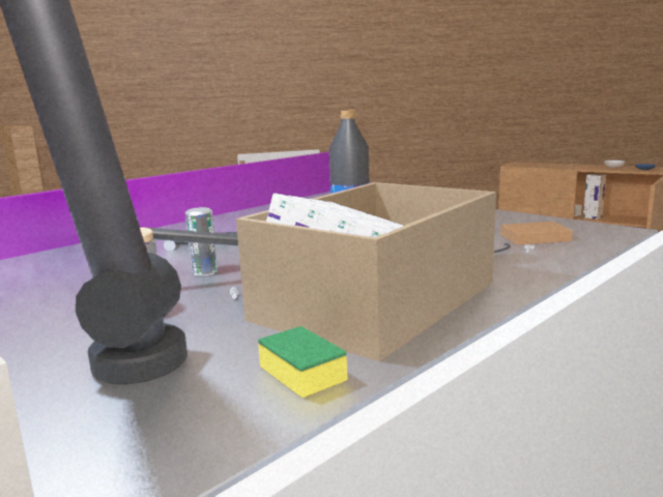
Estimate how far the sponge near (303, 360) lies from the box near (536, 233) in the physical scene.
Answer: About 31.3 in, straight-line.
Camera distance of the box near (536, 233)?
Answer: Estimated at 50.6 in.
depth of the sponge near (303, 360)
Answer: It's 27.1 in away.
Is the can near (201, 252) more than 20 in from where the picture was taken?
Answer: Yep.
What's the camera depth reading for the spot at (447, 409)?
Answer: Estimated at 15.5 in.
From the camera's point of view, is the spot at (348, 175) more than 25 in away?
Answer: Yep.
